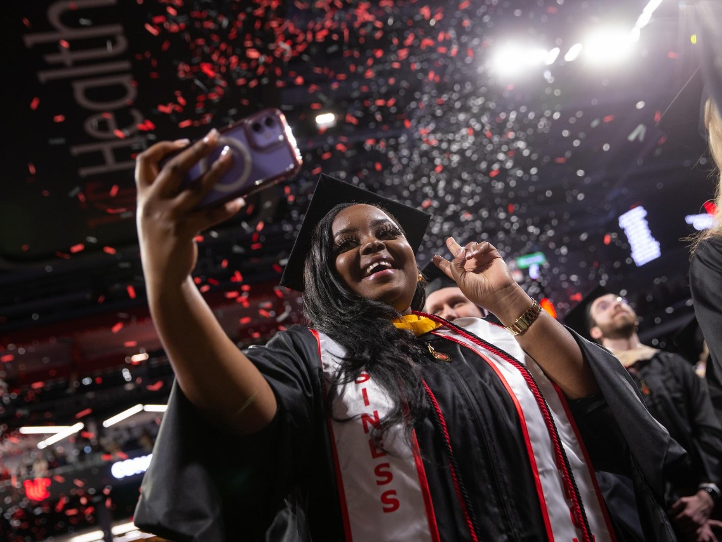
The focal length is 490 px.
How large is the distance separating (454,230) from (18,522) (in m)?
12.6

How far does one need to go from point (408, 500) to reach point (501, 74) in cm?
732

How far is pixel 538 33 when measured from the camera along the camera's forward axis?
6.91 metres

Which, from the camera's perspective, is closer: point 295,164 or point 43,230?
point 295,164

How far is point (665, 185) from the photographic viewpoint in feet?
38.8

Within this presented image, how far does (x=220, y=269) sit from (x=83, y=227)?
7.98 meters

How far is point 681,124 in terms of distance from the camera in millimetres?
1891

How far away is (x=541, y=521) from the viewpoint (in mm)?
1078

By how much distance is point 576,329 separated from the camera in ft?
12.4

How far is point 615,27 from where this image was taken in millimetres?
6869

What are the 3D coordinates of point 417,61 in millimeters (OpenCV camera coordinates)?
(778, -2863, 6707)

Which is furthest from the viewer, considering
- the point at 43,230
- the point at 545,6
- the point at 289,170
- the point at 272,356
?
the point at 545,6

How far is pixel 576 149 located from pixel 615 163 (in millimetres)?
1560

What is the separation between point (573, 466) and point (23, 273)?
9.91m

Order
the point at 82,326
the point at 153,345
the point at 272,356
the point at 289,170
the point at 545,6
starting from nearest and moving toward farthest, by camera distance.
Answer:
the point at 289,170 < the point at 272,356 < the point at 545,6 < the point at 82,326 < the point at 153,345

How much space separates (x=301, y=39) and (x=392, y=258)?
17.4 ft

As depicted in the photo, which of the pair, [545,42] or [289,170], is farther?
[545,42]

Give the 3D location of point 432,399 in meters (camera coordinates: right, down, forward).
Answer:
(0.17, 0.31, 1.17)

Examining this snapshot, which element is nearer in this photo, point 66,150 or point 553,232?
point 66,150

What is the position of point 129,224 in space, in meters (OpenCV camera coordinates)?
(-1.34, -0.27, 2.90)

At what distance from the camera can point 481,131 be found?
28.2 ft

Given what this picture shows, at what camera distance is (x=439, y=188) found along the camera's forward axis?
32.2 feet

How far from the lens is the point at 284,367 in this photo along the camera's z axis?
111 centimetres
